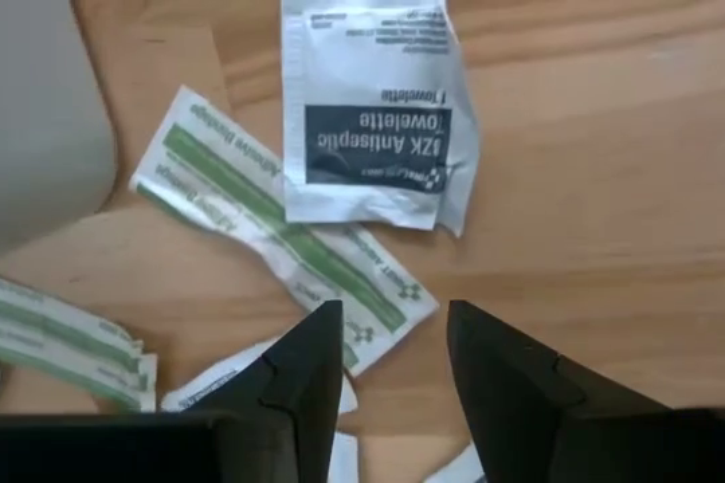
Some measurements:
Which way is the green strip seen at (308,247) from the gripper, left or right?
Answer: Left!
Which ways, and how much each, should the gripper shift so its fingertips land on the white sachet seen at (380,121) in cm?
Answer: To get to the white sachet seen at (380,121): 0.6 centimeters to the left, 4.6 centimeters up and 1.4 centimeters forward.
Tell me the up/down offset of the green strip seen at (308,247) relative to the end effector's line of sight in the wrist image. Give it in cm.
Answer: That's 1.1 centimeters up, gripper frame.
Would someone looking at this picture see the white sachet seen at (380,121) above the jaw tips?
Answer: Yes.
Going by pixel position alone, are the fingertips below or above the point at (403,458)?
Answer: The fingertips appear above the point at (403,458) in the shot.
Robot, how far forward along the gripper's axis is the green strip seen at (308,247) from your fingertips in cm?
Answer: 1.8 centimeters.
